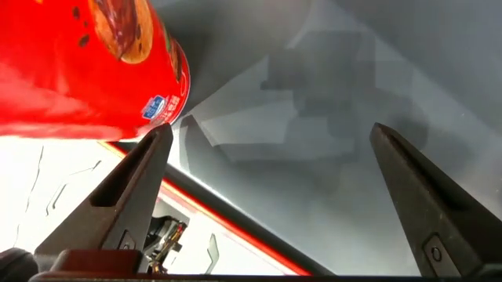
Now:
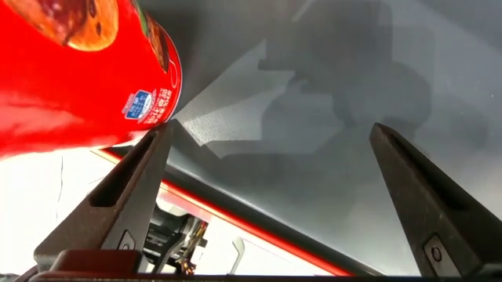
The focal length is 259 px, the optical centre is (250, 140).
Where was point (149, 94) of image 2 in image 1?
[163, 99]
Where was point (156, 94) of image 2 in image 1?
[168, 99]
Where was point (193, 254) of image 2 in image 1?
[166, 258]
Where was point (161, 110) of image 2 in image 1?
[169, 114]
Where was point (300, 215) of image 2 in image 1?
[282, 220]
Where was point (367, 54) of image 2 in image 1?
[355, 83]
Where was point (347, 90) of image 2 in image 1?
[335, 112]
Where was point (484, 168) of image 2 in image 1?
hidden
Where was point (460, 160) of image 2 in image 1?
hidden
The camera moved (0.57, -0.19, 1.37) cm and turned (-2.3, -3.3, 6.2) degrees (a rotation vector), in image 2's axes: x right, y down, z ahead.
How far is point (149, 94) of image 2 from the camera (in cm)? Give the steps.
In image 1: (163, 99)
Lens distortion: small
Without the rotation = (163, 99) rotated by (2.3, 3.3, -6.2) degrees = (174, 98)
Parallax in x = 174 − 149 = 25 px
Pixels from centre = 174 − 250 = -76 px
Depth = (focal length × move right − pixels from centre × move ahead) ÷ parallax = (259 × 0.57 − (-76) × 1.37) ÷ 25 = (147.63 − (-104.12)) ÷ 25 = 251.75 ÷ 25 = 10.1 cm
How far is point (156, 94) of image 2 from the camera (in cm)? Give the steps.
In image 1: (168, 99)
Lens distortion: small
Without the rotation = (168, 99) rotated by (2.3, 3.3, -6.2) degrees = (179, 97)
Parallax in x = 179 − 156 = 23 px
Pixels from centre = 179 − 250 = -71 px
Depth = (focal length × move right − pixels from centre × move ahead) ÷ parallax = (259 × 0.57 − (-71) × 1.37) ÷ 23 = (147.63 − (-97.27)) ÷ 23 = 244.9 ÷ 23 = 10.6 cm
